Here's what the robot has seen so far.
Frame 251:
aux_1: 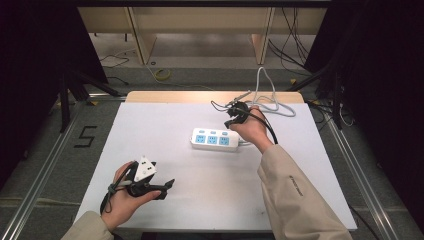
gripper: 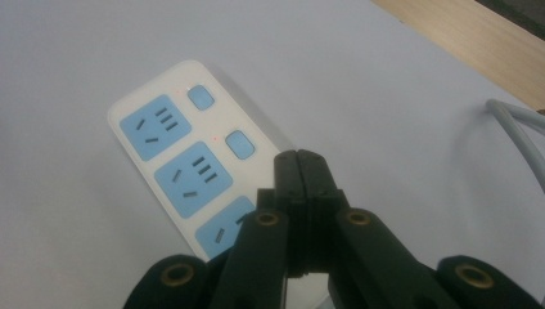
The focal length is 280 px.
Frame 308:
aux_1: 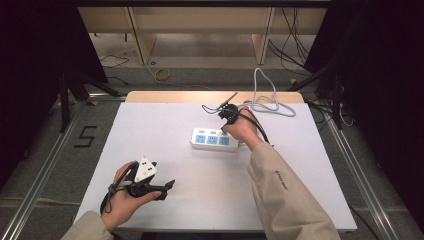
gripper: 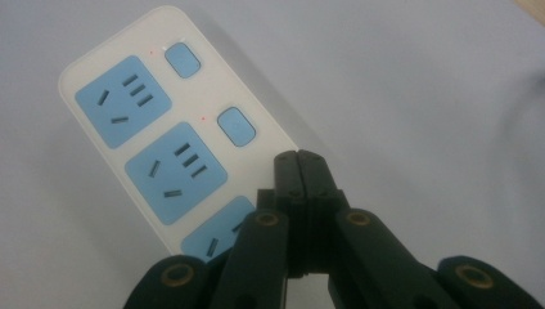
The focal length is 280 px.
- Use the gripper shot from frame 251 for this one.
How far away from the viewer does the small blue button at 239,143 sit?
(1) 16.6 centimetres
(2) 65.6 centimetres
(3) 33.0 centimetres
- (1) 16.6 centimetres
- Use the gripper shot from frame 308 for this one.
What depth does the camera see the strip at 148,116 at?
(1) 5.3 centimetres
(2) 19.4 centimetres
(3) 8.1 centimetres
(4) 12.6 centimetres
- (4) 12.6 centimetres
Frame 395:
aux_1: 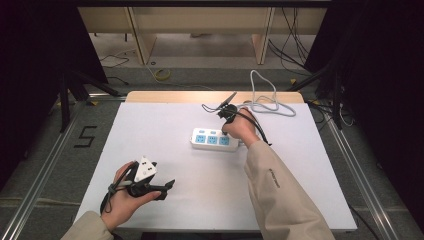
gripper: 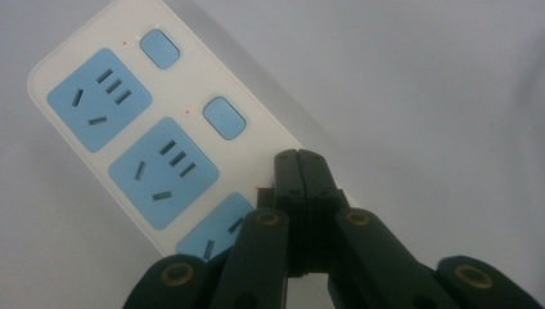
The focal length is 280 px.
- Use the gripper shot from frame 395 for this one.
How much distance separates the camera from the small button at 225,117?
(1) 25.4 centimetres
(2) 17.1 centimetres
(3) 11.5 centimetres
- (3) 11.5 centimetres
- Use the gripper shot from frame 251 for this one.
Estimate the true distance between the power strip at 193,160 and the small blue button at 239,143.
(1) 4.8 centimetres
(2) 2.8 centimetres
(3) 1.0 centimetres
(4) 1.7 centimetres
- (2) 2.8 centimetres
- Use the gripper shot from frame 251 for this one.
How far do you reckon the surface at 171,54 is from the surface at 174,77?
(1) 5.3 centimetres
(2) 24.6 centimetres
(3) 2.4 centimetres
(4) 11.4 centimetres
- (1) 5.3 centimetres
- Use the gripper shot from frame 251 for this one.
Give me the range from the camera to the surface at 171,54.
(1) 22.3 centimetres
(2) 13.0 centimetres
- (1) 22.3 centimetres
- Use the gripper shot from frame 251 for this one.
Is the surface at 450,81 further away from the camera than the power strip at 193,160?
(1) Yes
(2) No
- (1) Yes
